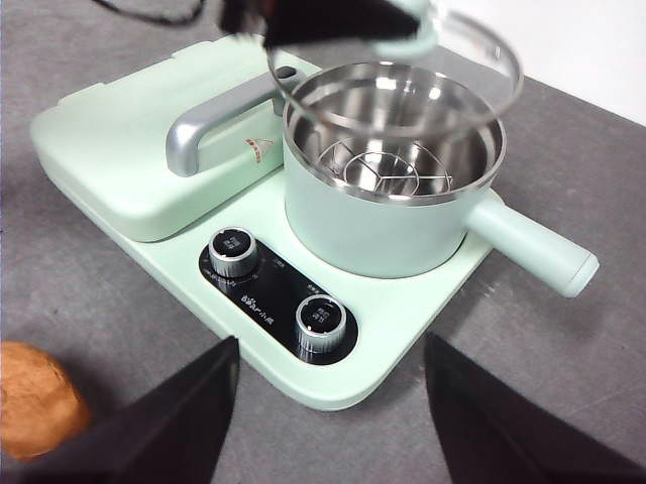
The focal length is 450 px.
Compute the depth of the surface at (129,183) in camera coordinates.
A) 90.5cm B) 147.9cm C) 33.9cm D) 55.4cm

C

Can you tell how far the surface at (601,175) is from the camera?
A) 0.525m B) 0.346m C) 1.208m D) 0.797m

A

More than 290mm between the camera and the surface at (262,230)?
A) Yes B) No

A

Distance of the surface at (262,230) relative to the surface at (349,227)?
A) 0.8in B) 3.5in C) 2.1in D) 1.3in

B

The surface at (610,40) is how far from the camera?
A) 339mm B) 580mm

B

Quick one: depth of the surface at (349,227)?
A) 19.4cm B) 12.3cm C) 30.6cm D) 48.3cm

C

